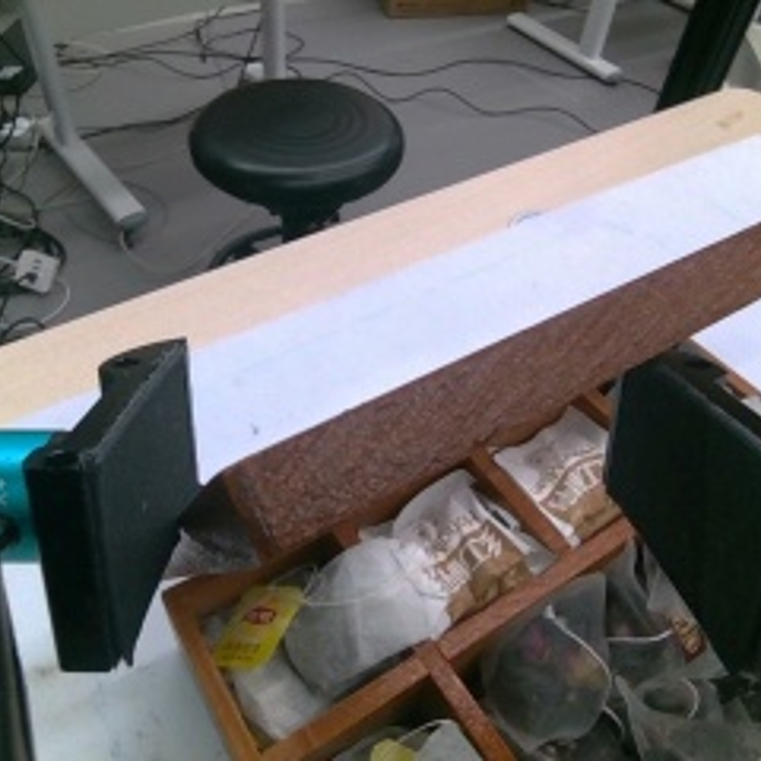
approx. length of the yellow tag located at 271,604: 29 millimetres
distant one of the tea bag located at 553,464, the yellow tag located at 271,604: The tea bag
Distance (the yellow tag located at 271,604, the tea bag located at 553,464): 124 millimetres
